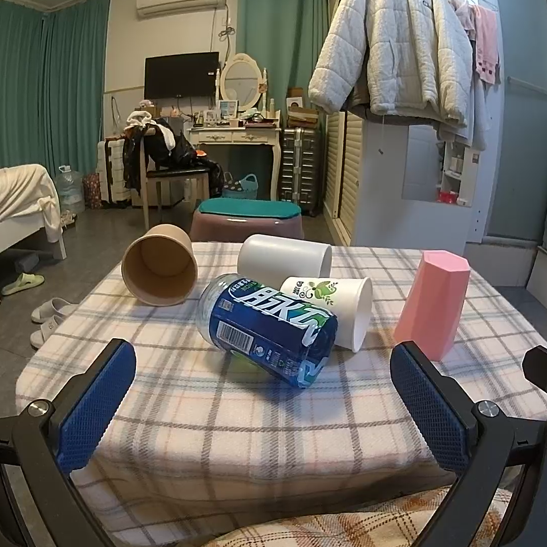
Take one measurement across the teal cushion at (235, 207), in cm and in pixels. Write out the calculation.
True size ≈ 31.0 cm
Opposite edges: (199, 205), (300, 211)
Apparent size = √((300 − 199)² + (211 − 205)²) = 101 px
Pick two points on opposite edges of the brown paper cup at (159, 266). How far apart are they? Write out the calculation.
True size ≈ 9.3 cm
Opposite edges: (121, 276), (195, 258)
Apparent size = √((195 − 121)² + (276 − 258)²) = 76 px
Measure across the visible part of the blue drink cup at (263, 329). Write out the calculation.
True size ≈ 6.2 cm
Opposite edges: (250, 361), (279, 291)
Apparent size = √((279 − 250)² + (361 − 291)²) = 76 px
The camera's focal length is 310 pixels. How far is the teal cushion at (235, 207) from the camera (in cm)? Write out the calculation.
Distance from the camera = focal length × true size / apparent size = 310 × 31.0 / 101 = 95.1 cm
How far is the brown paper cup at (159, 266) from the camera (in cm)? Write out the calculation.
Distance from the camera = focal length × true size / apparent size = 310 × 9.3 / 76 = 37.9 cm
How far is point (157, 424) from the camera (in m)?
0.197
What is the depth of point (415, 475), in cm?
17.6
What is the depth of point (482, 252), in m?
1.351
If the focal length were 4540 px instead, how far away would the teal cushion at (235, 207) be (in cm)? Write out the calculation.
Distance from the camera = focal length × true size / apparent size = 4540 × 31.0 / 101 = 1393.5 cm
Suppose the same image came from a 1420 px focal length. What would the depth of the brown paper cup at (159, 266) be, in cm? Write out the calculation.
Distance from the camera = focal length × true size / apparent size = 1420 × 9.3 / 76 = 173.8 cm
